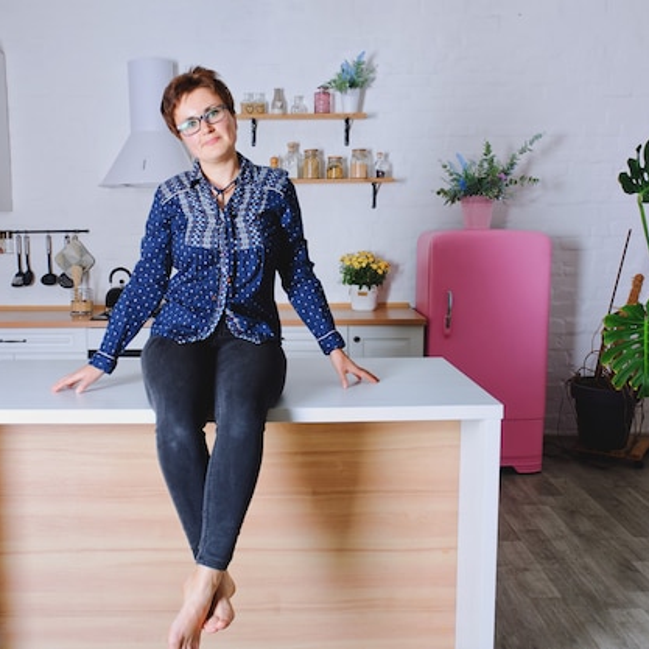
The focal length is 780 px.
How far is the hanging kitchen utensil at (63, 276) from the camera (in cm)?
407.4
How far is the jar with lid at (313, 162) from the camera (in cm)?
394.9
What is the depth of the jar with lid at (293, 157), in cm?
394.7
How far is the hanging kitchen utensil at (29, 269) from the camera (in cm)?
407.4
